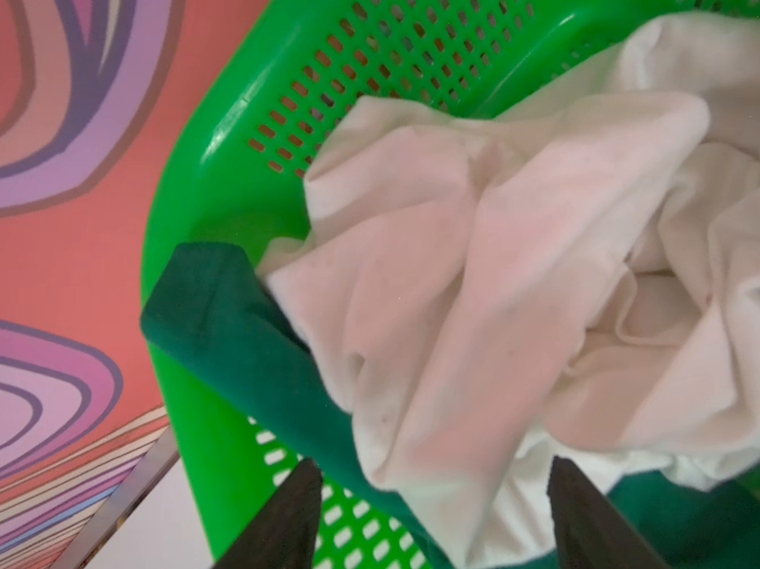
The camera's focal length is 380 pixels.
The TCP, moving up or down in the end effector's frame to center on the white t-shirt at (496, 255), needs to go 39 mm up.
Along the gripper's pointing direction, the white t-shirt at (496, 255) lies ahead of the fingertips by 39 mm.
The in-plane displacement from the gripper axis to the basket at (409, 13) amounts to 6 mm left and 103 mm up.
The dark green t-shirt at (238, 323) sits 132 mm from the camera.
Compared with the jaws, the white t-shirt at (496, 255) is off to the right.
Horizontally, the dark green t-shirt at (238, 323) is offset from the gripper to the left.
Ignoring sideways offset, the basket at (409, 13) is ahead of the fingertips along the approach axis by 118 mm.
